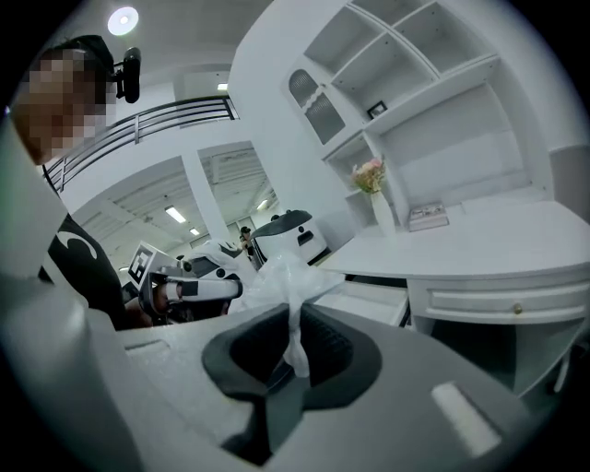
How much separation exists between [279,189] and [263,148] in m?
0.63

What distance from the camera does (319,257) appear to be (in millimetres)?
1174

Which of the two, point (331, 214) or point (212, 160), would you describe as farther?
point (212, 160)

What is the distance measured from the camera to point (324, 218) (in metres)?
1.38

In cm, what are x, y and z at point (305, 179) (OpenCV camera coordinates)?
(9.2, -57.5, 135.9)

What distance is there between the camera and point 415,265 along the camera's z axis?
0.33 metres

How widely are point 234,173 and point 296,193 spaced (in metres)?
2.06

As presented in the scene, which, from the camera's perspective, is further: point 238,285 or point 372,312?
point 372,312

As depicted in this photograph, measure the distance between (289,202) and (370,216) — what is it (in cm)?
105.1

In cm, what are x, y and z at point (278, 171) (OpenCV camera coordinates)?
(-22.1, -80.9, 164.0)

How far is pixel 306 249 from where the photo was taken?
1.10m

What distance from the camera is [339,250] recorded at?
74.2 cm

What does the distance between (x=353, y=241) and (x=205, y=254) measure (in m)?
0.85

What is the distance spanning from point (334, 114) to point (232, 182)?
3.04 metres

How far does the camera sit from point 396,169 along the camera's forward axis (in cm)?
67.8

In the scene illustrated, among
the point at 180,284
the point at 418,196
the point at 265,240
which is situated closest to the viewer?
the point at 180,284

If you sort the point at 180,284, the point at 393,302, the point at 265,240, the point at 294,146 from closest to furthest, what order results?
the point at 180,284
the point at 393,302
the point at 265,240
the point at 294,146

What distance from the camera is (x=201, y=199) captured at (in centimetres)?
141.9

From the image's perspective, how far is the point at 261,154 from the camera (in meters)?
1.78

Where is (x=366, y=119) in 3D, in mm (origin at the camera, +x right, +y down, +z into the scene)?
(396, -659, 602)

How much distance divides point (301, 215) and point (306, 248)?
28.2 centimetres

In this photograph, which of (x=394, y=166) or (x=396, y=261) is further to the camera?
(x=394, y=166)

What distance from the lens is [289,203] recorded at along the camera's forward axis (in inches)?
68.82
